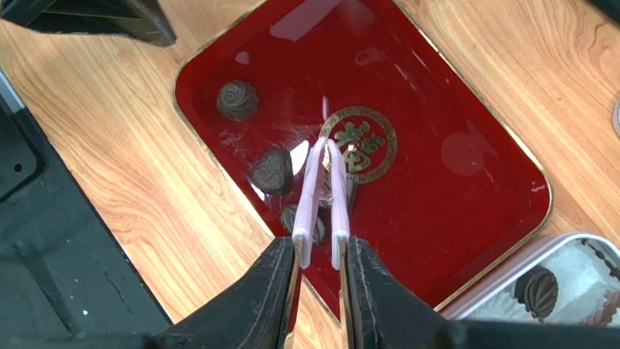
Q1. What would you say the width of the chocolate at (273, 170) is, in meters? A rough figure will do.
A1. roughly 0.03 m

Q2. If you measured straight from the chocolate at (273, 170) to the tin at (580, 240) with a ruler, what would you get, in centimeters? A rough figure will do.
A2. roughly 20 cm

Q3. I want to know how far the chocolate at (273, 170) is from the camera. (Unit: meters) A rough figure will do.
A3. roughly 0.32 m

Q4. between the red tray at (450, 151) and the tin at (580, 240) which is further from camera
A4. the red tray

